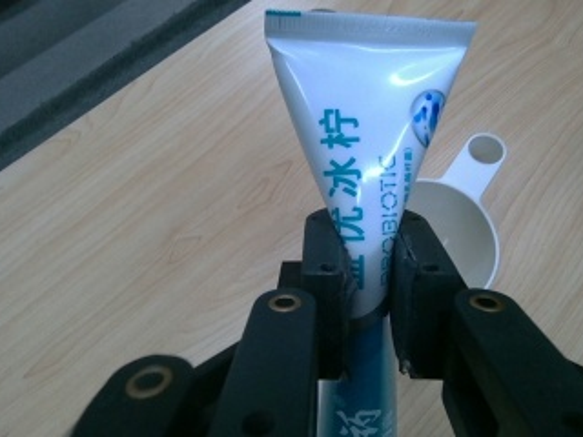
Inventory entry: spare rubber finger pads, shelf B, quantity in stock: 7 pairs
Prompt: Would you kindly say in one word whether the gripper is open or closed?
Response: Closed

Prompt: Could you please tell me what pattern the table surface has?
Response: Light wood grain

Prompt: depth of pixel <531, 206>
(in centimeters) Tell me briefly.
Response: Somewhere near 29.8 centimetres.

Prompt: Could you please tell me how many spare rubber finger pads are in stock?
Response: There are 7 pairs of spare rubber finger pads in stock.

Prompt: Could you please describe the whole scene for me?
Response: A black two-fingered gripper is pinching a white and teal toothpaste tube printed with Chinese characters. Below it is a light wood-grain surface with a white, scoop-like cup on it. A dark grey, ridged strip is visible in the upper left corner.

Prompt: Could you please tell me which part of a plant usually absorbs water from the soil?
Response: A plant's roots usually absorb water from the soil.

